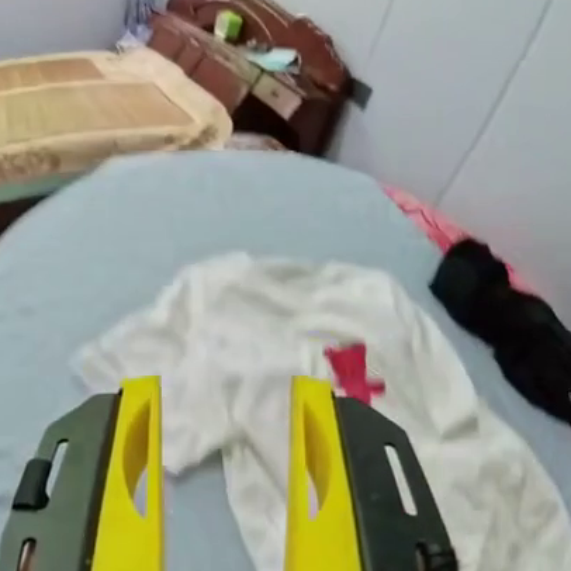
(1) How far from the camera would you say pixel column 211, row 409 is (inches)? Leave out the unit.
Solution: 19.5
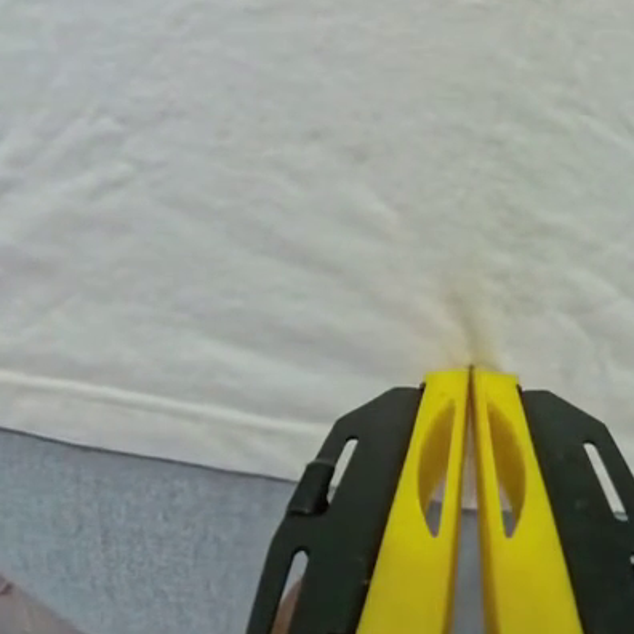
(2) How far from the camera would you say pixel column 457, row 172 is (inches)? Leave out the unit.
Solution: 7.0
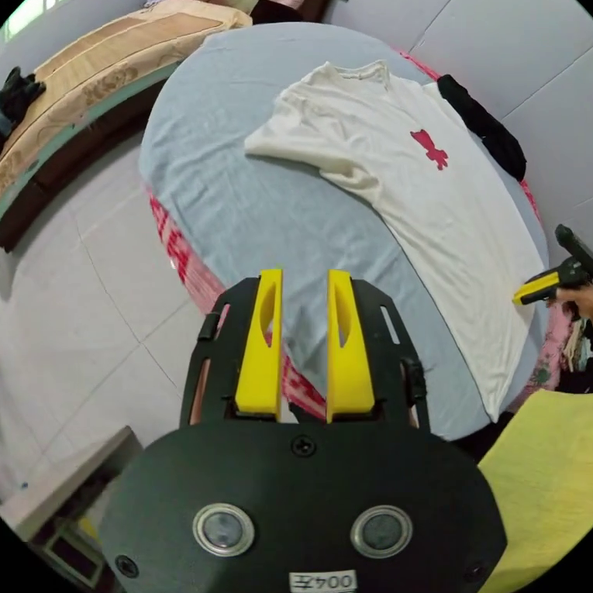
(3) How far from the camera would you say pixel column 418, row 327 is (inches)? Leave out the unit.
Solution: 12.1
